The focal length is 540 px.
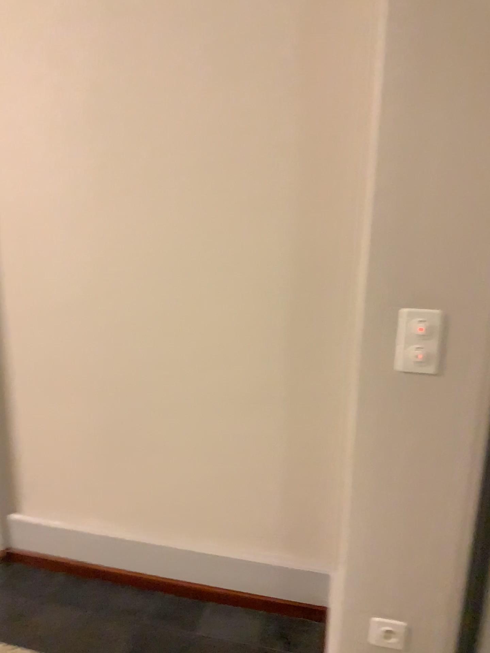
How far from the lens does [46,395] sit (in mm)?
1976

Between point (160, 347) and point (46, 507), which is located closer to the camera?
point (160, 347)

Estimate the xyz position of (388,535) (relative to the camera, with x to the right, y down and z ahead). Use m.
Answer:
(0.35, 0.53, 1.32)

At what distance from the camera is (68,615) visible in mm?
1894

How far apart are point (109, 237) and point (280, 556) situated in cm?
125

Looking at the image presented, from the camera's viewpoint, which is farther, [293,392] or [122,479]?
[122,479]

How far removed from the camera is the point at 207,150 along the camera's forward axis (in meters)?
1.65

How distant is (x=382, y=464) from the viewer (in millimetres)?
1273

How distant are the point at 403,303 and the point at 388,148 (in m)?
0.46

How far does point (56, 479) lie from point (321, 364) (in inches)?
44.6

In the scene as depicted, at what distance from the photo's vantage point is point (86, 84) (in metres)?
1.67

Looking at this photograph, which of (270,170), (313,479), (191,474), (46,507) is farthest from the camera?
(46,507)

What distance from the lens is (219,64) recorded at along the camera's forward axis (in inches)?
62.2

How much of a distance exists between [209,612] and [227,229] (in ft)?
4.41

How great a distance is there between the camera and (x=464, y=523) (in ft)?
4.11

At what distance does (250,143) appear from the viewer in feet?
5.30

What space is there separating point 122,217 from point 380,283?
0.93m

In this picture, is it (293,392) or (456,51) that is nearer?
(456,51)

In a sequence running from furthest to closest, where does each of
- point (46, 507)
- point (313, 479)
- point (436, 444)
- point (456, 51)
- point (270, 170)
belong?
point (46, 507) → point (313, 479) → point (270, 170) → point (436, 444) → point (456, 51)

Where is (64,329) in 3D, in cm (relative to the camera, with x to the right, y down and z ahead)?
(-63, 3, 189)

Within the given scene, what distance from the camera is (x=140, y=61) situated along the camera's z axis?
1630mm

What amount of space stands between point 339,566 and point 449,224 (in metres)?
0.85

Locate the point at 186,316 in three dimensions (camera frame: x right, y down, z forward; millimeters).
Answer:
(-190, -10, 1790)
